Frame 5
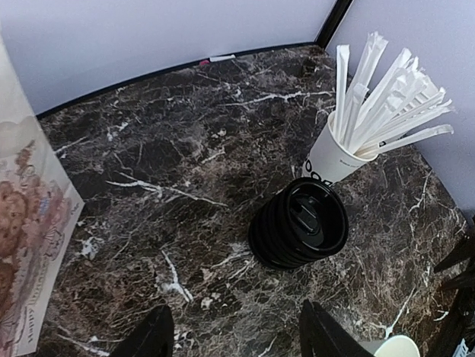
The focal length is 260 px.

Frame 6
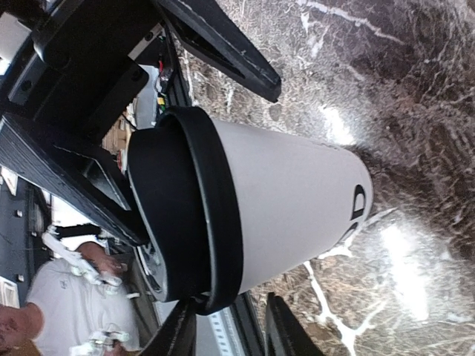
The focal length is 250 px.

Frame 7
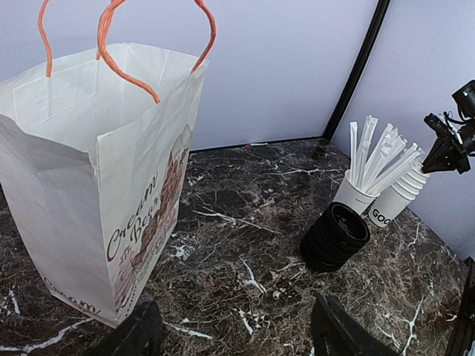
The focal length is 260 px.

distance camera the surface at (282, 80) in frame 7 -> 66.9cm
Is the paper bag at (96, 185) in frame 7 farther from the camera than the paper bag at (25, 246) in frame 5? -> no
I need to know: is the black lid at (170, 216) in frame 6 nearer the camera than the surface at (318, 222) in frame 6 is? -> yes
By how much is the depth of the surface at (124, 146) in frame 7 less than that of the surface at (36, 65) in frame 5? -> 17.6cm
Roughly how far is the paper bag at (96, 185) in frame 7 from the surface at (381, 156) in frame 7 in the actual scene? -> 44.7cm
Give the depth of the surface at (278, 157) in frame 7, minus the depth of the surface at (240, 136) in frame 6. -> 60.7cm
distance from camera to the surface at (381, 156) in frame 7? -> 40.3cm
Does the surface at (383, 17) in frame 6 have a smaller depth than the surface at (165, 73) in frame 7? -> yes
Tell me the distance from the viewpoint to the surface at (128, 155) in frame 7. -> 12.7cm
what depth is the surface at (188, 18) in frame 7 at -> 42.2cm
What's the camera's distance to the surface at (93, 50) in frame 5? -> 35.2cm
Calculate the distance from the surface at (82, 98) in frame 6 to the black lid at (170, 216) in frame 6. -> 9.4cm
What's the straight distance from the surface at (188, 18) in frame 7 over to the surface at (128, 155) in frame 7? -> 42.0cm
